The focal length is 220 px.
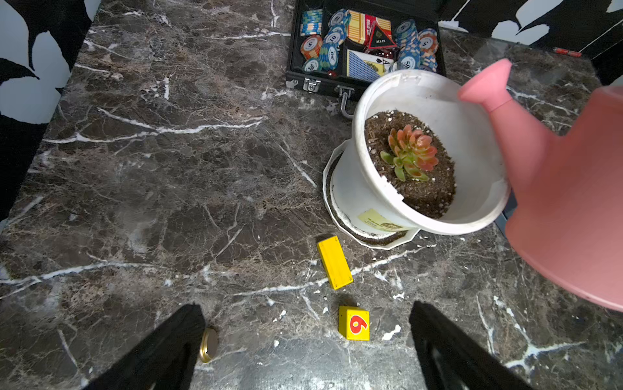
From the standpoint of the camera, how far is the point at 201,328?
0.10m

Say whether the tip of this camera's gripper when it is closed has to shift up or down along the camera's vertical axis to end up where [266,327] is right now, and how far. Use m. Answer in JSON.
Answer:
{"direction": "down", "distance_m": 0.106}

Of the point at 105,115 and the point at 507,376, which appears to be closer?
the point at 507,376

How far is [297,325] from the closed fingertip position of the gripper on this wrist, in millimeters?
205

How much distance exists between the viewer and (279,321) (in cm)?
26.8

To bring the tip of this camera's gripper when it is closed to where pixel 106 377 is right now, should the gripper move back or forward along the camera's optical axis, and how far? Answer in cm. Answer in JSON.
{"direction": "back", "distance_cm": 3.7}

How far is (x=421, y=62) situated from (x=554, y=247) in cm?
35.3

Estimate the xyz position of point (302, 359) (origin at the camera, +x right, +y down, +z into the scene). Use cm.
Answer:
(-0.4, 19.0, 26.0)

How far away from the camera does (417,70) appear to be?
0.770 ft

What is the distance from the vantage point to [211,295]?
10.42 inches

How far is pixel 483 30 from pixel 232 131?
0.65 m

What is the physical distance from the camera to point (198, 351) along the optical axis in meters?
0.09

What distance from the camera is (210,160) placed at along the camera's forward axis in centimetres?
31.5

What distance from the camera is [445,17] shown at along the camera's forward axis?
51.5 centimetres

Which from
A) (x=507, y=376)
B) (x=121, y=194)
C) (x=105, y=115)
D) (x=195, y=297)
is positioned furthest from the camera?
(x=105, y=115)

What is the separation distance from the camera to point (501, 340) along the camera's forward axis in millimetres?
306

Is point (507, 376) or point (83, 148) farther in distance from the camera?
point (83, 148)

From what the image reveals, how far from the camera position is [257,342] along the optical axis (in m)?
0.26

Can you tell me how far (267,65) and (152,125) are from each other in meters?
0.20

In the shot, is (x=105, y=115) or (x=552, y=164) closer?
(x=552, y=164)

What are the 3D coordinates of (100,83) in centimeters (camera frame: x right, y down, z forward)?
(-30.5, -14.7, 32.3)

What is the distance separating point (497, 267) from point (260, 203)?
1.237 feet

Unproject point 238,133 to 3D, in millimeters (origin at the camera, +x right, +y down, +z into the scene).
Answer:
(-103, -80, 336)

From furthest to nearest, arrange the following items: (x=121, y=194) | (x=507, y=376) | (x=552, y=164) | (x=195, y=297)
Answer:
(x=121, y=194)
(x=195, y=297)
(x=552, y=164)
(x=507, y=376)

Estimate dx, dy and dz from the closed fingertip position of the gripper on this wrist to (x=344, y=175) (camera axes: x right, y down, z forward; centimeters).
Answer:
(4.7, -6.6, 17.1)

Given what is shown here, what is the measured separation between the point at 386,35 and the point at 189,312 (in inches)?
19.18

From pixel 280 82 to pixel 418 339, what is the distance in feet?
1.24
